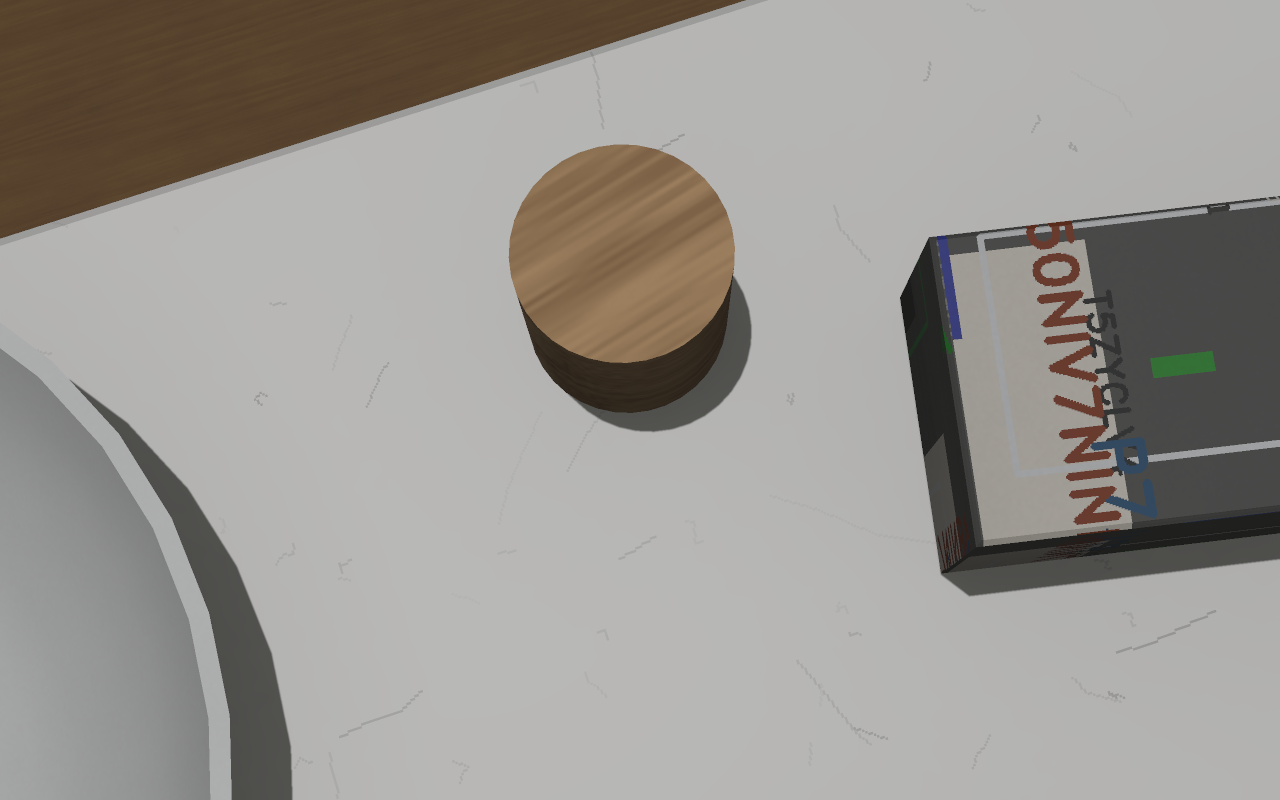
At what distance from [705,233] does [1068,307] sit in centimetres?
5.3

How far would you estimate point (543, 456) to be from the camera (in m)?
0.31

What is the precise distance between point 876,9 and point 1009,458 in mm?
92

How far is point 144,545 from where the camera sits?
278 mm

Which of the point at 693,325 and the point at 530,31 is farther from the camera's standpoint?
the point at 530,31

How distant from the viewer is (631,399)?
0.984 feet

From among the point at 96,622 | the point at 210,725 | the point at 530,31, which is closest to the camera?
the point at 210,725

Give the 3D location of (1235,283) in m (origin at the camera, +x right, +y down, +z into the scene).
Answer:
(0.086, -0.017, 0.275)

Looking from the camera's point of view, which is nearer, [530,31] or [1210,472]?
[1210,472]

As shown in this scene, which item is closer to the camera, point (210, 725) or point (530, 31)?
point (210, 725)

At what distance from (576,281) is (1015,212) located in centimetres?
8.4

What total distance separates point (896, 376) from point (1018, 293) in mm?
40

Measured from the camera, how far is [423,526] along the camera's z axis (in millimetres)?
308

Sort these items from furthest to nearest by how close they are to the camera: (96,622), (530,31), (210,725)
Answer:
(530,31), (96,622), (210,725)

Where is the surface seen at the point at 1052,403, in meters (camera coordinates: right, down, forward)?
(0.059, 0.001, 0.272)

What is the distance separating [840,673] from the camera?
30.2cm

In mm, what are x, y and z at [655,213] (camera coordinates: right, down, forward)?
(2, -27, 278)

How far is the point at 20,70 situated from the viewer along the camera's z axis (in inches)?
41.26

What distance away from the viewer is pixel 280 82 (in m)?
1.04

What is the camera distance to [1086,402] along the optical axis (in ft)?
0.89

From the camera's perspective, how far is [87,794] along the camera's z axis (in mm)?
291

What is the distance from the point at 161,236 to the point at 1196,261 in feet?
0.55

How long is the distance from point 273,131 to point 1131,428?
82.7 centimetres
